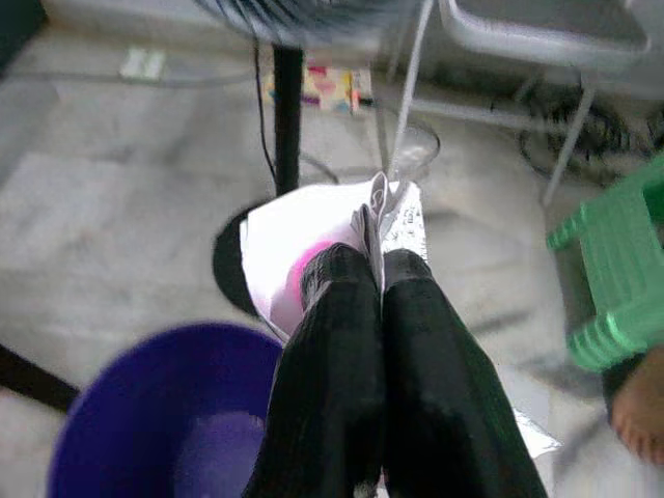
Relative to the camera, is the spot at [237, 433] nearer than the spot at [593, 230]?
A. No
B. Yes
B
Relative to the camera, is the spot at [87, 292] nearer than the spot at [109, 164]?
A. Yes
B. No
A
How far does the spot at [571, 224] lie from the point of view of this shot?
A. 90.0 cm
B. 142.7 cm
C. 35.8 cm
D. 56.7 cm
A
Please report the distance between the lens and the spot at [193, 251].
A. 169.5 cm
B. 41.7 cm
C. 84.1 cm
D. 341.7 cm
C
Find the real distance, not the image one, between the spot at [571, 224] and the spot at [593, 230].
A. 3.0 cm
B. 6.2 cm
B
